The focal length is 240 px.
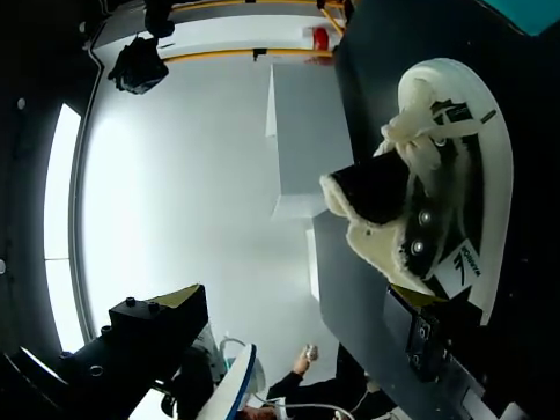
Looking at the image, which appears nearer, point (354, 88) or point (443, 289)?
point (443, 289)

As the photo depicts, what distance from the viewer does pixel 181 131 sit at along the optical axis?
65.06 inches

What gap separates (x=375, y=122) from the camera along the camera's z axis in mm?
331

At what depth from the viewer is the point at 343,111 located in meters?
0.447

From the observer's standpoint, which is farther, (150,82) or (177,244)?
(177,244)

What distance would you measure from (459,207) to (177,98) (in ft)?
6.596

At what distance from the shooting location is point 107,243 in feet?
5.056

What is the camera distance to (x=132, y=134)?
64.16 inches

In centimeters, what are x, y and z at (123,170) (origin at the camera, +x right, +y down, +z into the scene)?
(-122.3, -29.3, 159.9)

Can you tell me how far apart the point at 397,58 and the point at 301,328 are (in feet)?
5.506

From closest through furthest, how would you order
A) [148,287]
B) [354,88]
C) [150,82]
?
[354,88], [150,82], [148,287]

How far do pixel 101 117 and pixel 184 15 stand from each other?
44.79 inches

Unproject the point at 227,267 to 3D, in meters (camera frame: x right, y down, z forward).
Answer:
(-0.355, 0.386, 1.584)

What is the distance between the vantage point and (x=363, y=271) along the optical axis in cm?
42.1

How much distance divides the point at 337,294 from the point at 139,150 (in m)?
1.736

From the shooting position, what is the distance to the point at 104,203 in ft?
5.144

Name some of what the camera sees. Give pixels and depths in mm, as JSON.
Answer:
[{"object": "shoe", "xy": [466, 178], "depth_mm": 125}]

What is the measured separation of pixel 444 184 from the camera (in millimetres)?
131
